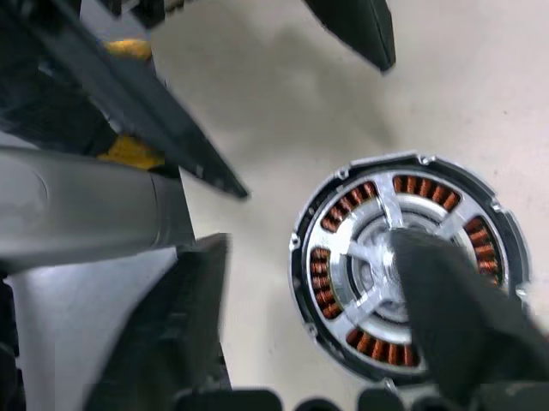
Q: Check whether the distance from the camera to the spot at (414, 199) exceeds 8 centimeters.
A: Yes.
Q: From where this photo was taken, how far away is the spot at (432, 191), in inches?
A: Around 4.8 inches.
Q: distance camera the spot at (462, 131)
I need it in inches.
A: Around 6.1 inches.
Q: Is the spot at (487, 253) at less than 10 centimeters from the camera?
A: No.
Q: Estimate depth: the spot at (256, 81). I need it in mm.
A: Around 184 millimeters.
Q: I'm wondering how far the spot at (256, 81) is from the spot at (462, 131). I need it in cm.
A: Around 10.6 centimeters.
